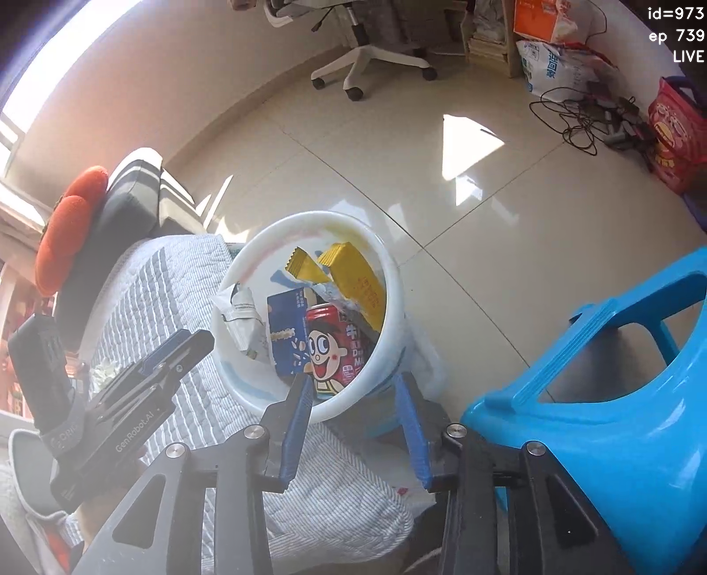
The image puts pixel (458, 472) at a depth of 6.1 cm.
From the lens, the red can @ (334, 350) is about 23.9 cm away.
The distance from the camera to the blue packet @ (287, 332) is 29.3 cm.
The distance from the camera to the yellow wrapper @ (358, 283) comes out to 23.0 cm.
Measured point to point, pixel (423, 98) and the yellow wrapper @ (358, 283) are 90.2 cm apart.
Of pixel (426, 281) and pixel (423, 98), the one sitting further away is pixel (423, 98).
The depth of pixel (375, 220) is 60.3 cm.
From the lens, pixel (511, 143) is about 55.9 cm away.
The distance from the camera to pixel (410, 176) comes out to 61.6 cm.
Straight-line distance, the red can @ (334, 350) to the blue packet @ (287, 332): 7.8 cm.
